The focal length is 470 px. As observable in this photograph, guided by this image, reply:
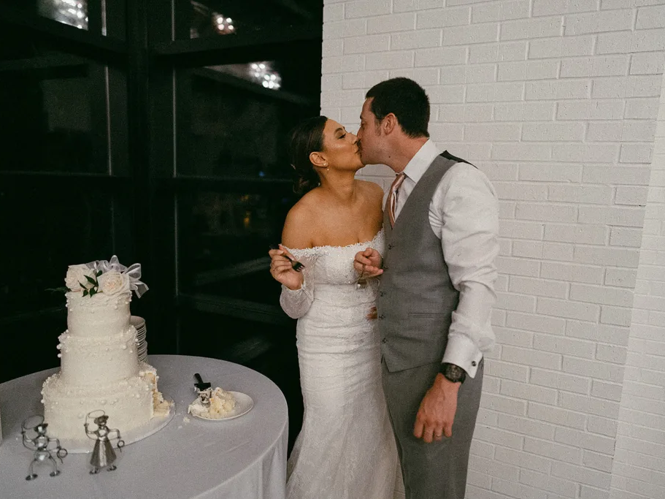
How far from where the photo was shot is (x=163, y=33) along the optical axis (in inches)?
116

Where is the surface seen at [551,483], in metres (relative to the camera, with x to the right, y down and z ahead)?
(0.98, 1.04, 2.07)

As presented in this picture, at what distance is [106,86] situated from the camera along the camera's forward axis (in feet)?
9.45

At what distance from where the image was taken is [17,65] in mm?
2370

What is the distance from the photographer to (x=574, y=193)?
1882 mm

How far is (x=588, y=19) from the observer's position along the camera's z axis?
1.79 meters

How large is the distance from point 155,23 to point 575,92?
8.08 feet

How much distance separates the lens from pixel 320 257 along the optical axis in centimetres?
198

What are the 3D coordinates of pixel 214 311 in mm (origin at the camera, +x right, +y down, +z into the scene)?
(-788, 414, 3141)

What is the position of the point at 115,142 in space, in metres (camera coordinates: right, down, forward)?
(-1.35, -0.67, 2.96)

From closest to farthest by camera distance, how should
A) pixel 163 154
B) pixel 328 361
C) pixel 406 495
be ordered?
pixel 406 495
pixel 328 361
pixel 163 154

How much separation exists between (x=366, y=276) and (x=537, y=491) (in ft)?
4.20

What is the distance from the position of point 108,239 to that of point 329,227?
5.55 feet

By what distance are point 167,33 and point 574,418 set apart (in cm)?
311

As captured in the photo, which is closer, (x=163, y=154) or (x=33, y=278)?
(x=33, y=278)

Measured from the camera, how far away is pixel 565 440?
202 centimetres

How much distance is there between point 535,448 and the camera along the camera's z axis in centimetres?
209

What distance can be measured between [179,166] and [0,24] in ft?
3.88

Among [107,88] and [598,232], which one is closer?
[598,232]

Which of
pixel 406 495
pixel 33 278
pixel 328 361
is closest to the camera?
pixel 406 495

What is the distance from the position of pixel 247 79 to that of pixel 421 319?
1.95 m

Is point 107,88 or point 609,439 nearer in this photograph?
point 609,439

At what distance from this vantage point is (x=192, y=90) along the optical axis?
3.04m
